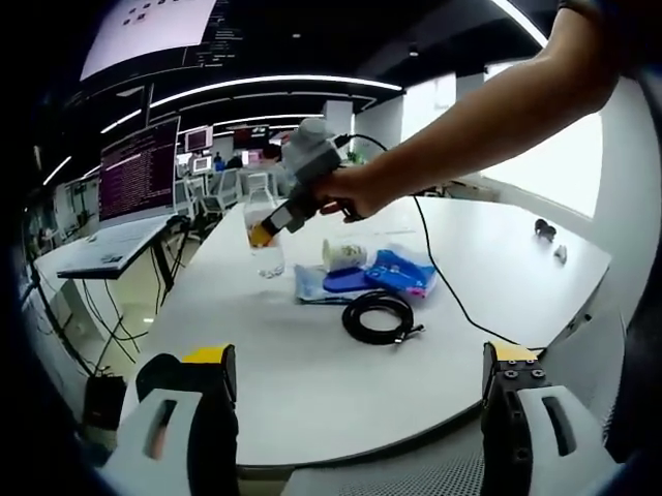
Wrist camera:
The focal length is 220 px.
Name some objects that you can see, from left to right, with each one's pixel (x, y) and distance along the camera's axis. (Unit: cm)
- white chair: [184, 206]; 199.0 cm
- computer monitor: [199, 140]; 239.1 cm
- computer monitor: [203, 164]; 261.6 cm
- white chair: [228, 190]; 240.2 cm
- computer monitor: [256, 137]; 279.1 cm
- white chair: [256, 181]; 29.6 cm
- white paper cup: [336, 257]; 43.5 cm
- dark blue object: [352, 279]; 43.7 cm
- dark blue object: [392, 272]; 42.3 cm
- coiled black cable: [394, 304]; 36.9 cm

